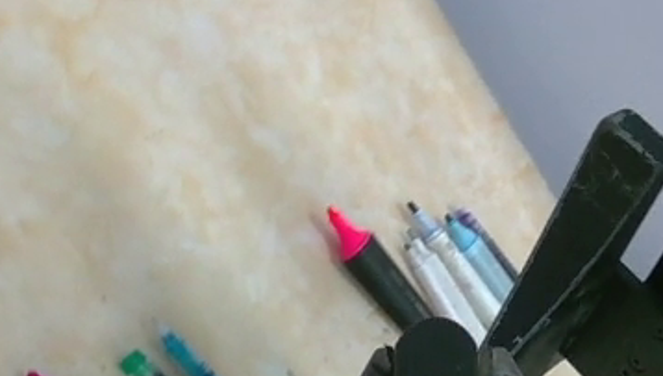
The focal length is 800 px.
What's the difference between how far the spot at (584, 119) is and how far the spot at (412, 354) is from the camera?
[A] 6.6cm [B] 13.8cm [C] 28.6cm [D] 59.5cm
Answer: [D]
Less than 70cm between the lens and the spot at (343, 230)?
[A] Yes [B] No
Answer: [A]
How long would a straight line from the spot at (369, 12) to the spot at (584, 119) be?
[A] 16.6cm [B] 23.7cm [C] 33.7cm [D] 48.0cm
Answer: [B]
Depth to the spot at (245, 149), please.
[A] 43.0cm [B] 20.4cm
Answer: [A]
